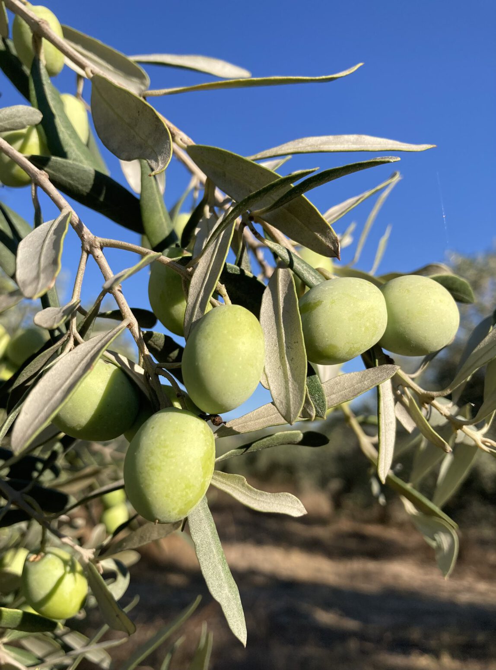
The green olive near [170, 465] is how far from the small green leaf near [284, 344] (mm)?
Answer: 36 millimetres.
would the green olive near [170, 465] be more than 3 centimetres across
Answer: No.
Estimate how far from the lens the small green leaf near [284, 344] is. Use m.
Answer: 0.167 metres.
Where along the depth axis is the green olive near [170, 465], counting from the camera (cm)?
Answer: 15.4 centimetres.
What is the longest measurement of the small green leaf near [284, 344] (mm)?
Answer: 33 millimetres.
